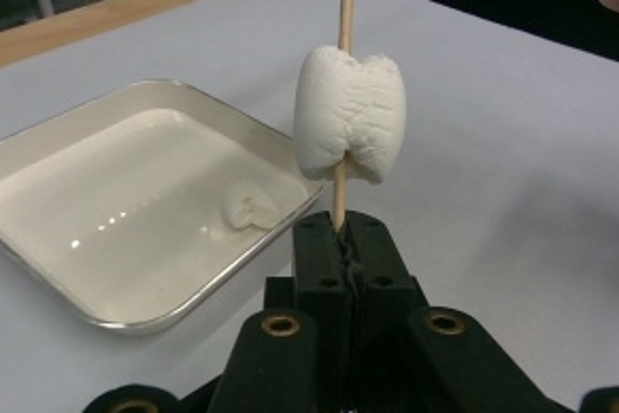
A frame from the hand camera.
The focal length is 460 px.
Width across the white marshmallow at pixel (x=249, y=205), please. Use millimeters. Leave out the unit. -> 29
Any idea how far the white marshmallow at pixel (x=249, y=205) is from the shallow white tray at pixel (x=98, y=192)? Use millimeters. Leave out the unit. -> 82
